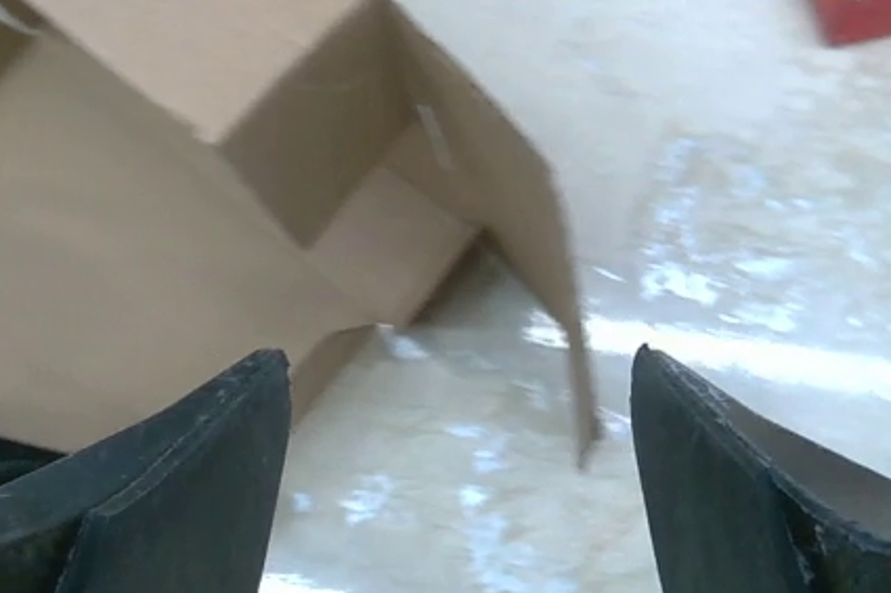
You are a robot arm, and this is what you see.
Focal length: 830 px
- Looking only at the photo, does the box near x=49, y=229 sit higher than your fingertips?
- Yes
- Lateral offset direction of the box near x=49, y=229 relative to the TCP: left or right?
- Left
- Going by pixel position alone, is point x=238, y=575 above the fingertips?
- No
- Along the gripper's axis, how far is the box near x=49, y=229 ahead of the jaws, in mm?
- 194 millimeters
